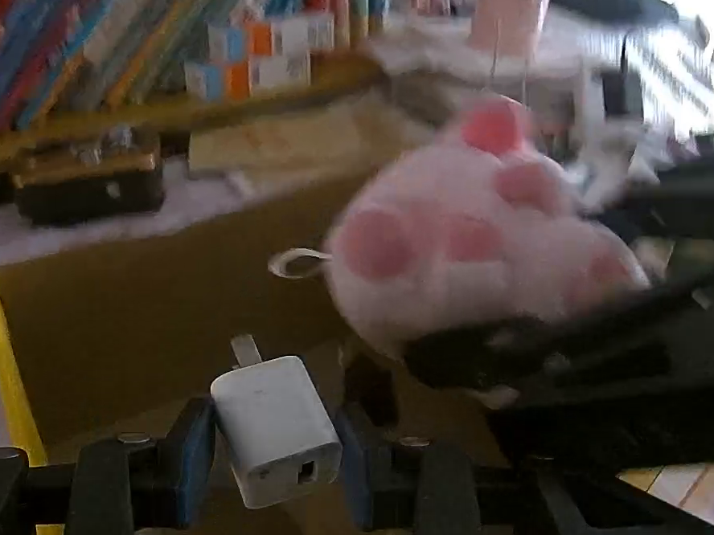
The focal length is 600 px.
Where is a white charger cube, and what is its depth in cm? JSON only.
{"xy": [277, 428], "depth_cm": 13.5}
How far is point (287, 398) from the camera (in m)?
0.14
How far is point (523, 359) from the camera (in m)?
0.13
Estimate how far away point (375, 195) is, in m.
0.18
